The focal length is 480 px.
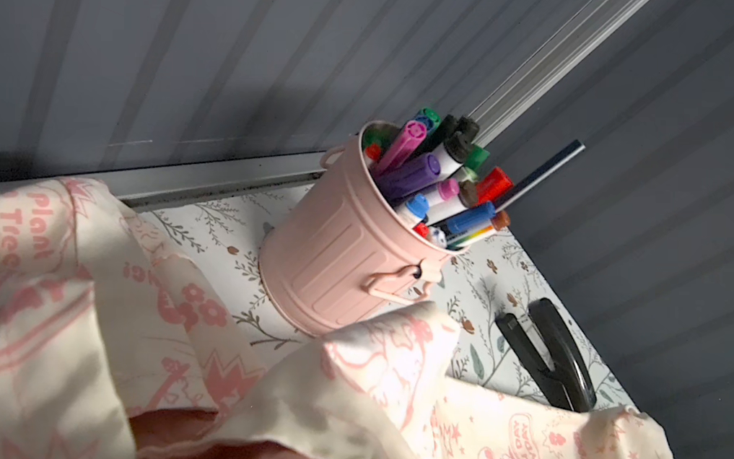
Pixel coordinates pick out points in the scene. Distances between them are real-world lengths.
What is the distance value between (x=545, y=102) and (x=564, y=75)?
37 millimetres

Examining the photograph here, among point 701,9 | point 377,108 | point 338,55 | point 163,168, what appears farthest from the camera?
point 701,9

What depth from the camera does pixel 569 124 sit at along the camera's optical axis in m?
0.678

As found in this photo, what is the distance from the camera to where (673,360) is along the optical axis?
25.83 inches

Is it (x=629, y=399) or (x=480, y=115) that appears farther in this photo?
(x=480, y=115)

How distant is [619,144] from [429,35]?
1.069 ft

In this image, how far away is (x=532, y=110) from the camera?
0.701 m

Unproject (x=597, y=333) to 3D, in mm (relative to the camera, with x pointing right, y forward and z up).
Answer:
(291, 696, -128)

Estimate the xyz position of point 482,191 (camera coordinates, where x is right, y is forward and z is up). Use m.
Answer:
(0.065, 0.307, 0.021)

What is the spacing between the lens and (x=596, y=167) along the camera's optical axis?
26.32 inches

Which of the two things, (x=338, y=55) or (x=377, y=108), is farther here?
(x=377, y=108)

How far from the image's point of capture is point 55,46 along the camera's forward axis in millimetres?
216

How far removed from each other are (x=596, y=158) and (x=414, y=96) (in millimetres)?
268

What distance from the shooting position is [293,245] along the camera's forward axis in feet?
1.034

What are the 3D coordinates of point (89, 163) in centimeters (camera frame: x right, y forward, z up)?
(-18.8, 29.9, 4.2)

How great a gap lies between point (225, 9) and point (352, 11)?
10.7 cm

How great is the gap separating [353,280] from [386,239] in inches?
1.46

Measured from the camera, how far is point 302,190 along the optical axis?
1.376ft

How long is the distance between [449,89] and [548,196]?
0.216 meters

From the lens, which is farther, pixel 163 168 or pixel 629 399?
pixel 629 399

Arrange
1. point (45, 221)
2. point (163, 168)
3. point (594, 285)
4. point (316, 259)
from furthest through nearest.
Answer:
point (594, 285) > point (163, 168) > point (316, 259) > point (45, 221)

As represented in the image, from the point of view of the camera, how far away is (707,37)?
592 mm

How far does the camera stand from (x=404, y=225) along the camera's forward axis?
0.269 metres
